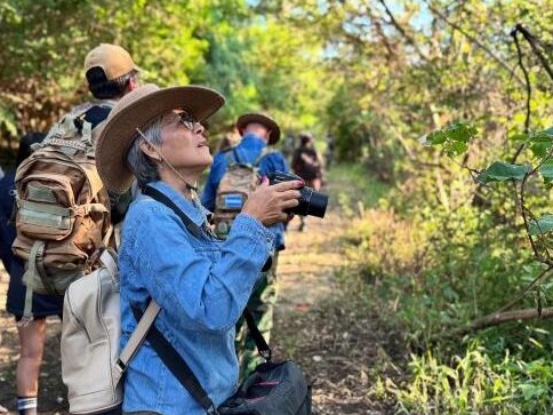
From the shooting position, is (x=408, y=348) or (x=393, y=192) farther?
(x=393, y=192)

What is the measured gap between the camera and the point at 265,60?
24966mm

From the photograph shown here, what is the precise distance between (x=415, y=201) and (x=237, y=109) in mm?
8523

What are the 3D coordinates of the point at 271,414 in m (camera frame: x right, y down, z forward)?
(-0.02, 0.61, 1.86)

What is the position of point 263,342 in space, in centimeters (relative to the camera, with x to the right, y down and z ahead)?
(-5, 47, 221)

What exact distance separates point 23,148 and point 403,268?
150 inches

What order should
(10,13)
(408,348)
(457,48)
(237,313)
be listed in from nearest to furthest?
(237,313), (408,348), (457,48), (10,13)

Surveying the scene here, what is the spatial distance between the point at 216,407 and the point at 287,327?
3.72 m

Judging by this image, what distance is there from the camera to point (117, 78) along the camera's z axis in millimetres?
3299

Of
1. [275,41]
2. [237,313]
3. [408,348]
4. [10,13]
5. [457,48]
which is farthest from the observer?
[275,41]

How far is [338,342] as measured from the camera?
4945 millimetres

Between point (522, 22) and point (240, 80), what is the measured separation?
41.9 feet

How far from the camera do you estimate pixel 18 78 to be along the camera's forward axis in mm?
9773

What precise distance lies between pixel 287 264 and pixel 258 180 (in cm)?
437

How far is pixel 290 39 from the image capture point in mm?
12787

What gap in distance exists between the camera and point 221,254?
1.76 meters

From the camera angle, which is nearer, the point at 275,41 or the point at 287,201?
the point at 287,201

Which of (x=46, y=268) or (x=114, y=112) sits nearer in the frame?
(x=114, y=112)

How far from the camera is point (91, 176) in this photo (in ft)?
9.56

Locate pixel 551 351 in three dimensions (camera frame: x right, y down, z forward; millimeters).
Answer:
(1649, 866, 3917)

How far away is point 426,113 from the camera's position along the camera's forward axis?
7615 millimetres

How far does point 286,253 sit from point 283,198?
7.31 meters

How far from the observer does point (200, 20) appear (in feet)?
37.5
